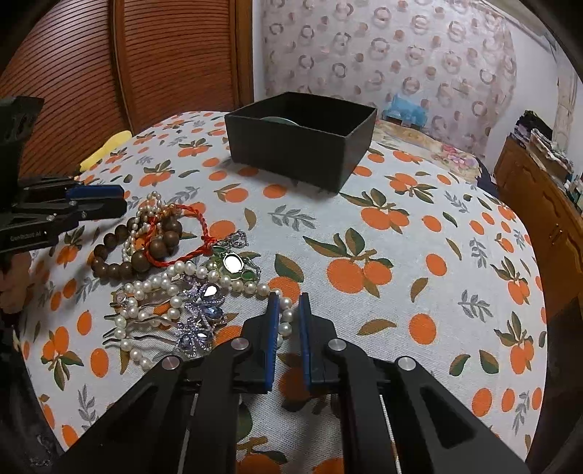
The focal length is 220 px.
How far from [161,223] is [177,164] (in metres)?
0.12

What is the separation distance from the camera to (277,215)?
17.9 centimetres

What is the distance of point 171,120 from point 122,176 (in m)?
0.22

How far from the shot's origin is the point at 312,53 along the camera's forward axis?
4.775 ft

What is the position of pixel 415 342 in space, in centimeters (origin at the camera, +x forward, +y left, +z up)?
(11.2, -7.6, -5.8)

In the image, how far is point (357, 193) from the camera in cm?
19.9

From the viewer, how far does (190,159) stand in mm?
246

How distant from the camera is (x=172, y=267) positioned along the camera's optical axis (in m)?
0.13

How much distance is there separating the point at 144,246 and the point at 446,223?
0.888 ft

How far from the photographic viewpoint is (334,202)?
191 millimetres

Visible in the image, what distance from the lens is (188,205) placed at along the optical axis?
0.19m

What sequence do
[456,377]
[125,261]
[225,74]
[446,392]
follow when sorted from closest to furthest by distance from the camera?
[446,392] < [456,377] < [125,261] < [225,74]

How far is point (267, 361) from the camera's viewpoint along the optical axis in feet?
0.24

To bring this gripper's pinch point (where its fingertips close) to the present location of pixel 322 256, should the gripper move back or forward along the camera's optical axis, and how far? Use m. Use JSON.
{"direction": "forward", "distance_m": 0.024}

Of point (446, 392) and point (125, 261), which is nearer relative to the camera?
point (446, 392)

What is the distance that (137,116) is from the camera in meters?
0.65

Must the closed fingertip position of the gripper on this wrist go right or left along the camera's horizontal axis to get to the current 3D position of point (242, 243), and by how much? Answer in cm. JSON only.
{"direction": "left", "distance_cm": 3.6}

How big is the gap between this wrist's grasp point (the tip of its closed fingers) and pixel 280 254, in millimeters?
41

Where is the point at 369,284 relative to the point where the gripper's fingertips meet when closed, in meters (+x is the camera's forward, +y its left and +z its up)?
(0.010, -0.050, 0.011)

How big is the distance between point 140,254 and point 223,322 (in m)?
0.08

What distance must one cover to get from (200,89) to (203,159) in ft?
3.31

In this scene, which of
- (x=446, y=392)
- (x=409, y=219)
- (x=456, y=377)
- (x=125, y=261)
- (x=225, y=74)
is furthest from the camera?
(x=225, y=74)

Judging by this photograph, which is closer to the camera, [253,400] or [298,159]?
[253,400]

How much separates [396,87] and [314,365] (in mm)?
2117

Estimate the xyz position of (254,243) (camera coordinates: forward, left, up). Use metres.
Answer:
(0.160, 0.026, 0.002)

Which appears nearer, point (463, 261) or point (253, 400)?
point (253, 400)

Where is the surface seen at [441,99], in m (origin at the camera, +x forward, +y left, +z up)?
(1.248, -1.263, 1.221)
